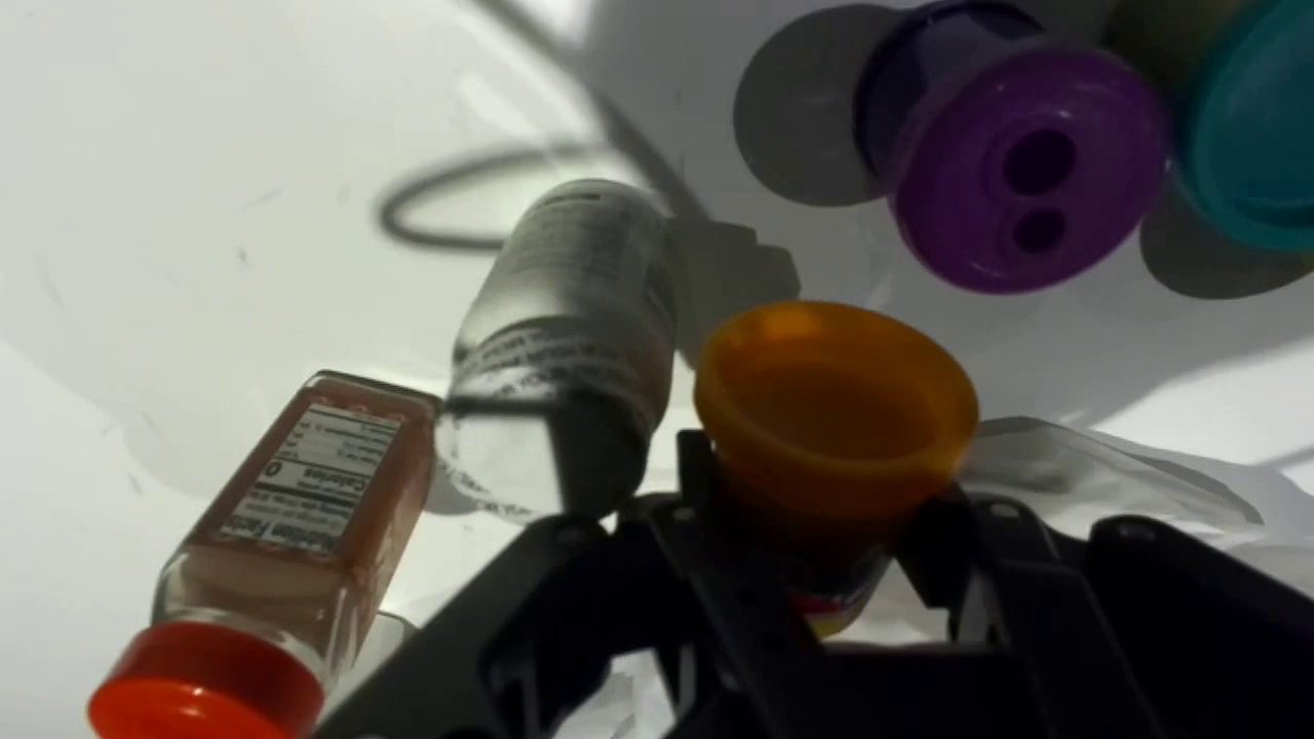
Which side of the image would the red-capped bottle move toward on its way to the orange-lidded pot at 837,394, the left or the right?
right
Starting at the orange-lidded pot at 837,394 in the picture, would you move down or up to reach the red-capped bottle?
down
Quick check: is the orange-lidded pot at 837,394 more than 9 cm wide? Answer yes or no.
No
